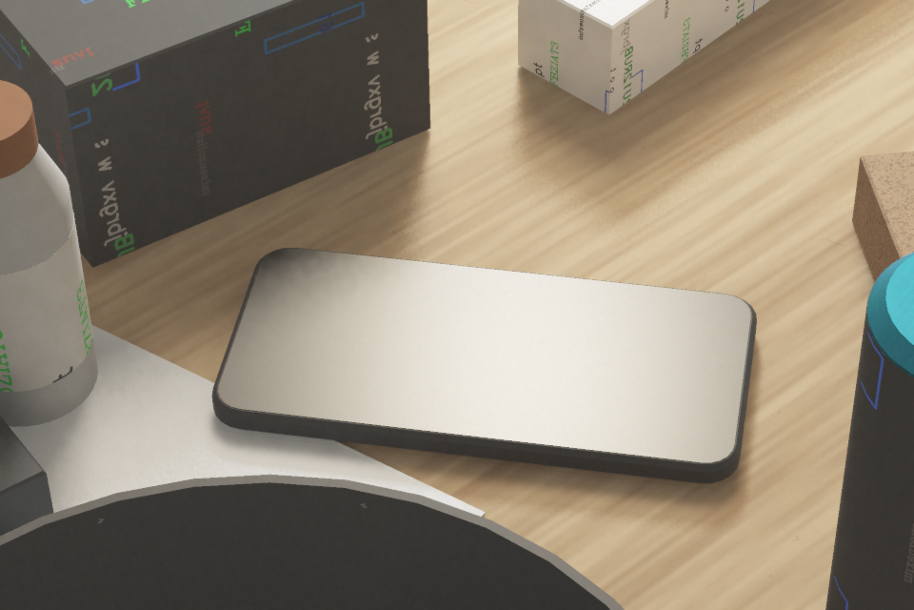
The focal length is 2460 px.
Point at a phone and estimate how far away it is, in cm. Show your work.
Position in the image: (491, 364)
Opposite edges: (232, 332), (748, 392)
Apparent size = √((748 - 232)² + (392 - 332)²) = 519 px
True size ≈ 15.9 cm
Depth = focal length · true size / apparent size = 2460 · 15.9 / 519 = 75.4 cm
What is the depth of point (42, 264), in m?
0.705
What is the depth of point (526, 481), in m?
0.724
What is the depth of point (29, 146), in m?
0.688
